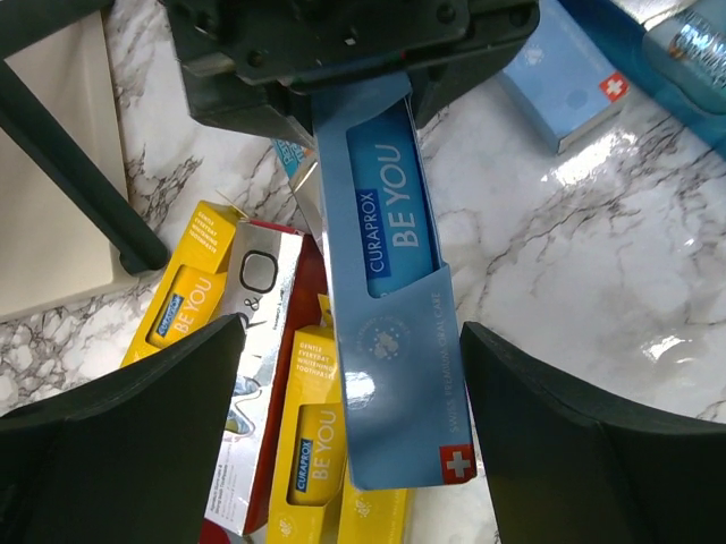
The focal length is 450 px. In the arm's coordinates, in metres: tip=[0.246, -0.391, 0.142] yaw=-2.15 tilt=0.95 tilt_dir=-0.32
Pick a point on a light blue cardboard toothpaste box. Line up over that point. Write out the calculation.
Light blue cardboard toothpaste box: at (389, 277)
Going straight down, the gripper lands at: (347, 333)
Offset right in the image ≈ 0.015 m
Offset up in the image ≈ 0.018 m
Image right, in the arm's axes = (cos(yaw), sin(yaw)) = (cos(-2.15), sin(-2.15)) = (-0.547, -0.837)
Image up, in the arm's axes = (-sin(yaw), cos(yaw)) = (0.837, -0.547)
Move = offset right × image right + offset up × image up = 0.015 × (-0.547, -0.837) + 0.018 × (0.837, -0.547) = (0.007, -0.022) m
New position = tip + move = (0.246, -0.391) + (0.007, -0.022) = (0.253, -0.413) m
Length of the move = √(0.007² + (-0.022)²) = 0.023 m
Lined up already (within 0.02 m)? 0.023 ≥ 0.02, so no
